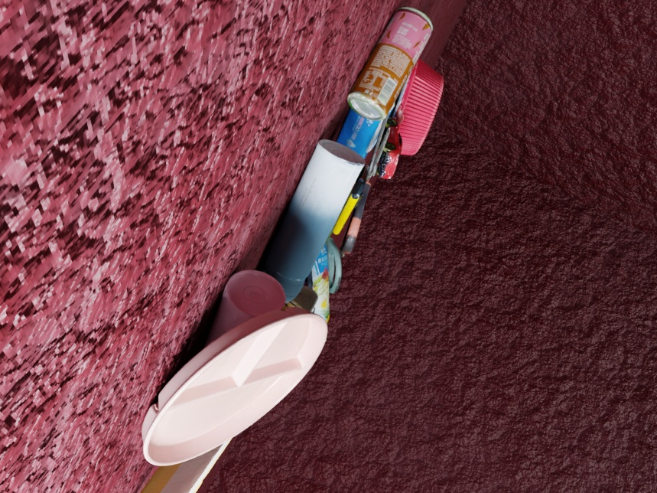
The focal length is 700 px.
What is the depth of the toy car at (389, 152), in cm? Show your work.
Edges: (395, 118), (380, 178)
True size across the line of sight: about 8.8 cm
Size in the image = sqrt((395 - 380)^2 + (178 - 118)^2) = 62 px
Distance = focal length * true size / size in the image = 700 * 8.8 / 62 = 99.4 cm
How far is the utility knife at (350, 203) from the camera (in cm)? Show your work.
Edges: (363, 179), (334, 235)
True size across the line of sight: about 8.5 cm
Size in the image = sqrt((363 - 334)^2 + (235 - 179)^2) = 63 px
Distance = focal length * true size / size in the image = 700 * 8.5 / 63 = 94.4 cm
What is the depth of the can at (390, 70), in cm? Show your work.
Edges: (419, 10), (362, 117)
True size across the line of sight: about 15.8 cm
Size in the image = sqrt((419 - 362)^2 + (117 - 10)^2) = 121 px
Distance = focal length * true size / size in the image = 700 * 15.8 / 121 = 91.4 cm
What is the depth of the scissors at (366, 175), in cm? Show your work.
Edges: (389, 131), (339, 247)
True size across the line of sight: about 17.4 cm
Size in the image = sqrt((389 - 339)^2 + (247 - 131)^2) = 126 px
Distance = focal length * true size / size in the image = 700 * 17.4 / 126 = 96.7 cm
